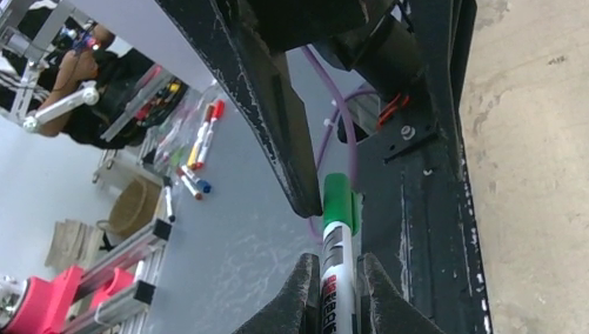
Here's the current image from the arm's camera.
Looking at the spot at pixel (387, 166) and the spot at pixel (536, 229), the one further back is the spot at pixel (387, 166).
The distance of the spot at pixel (195, 219) from the spot at pixel (571, 64) is about 0.545 m.
The spot at pixel (360, 129) sits 0.556 m from the camera.
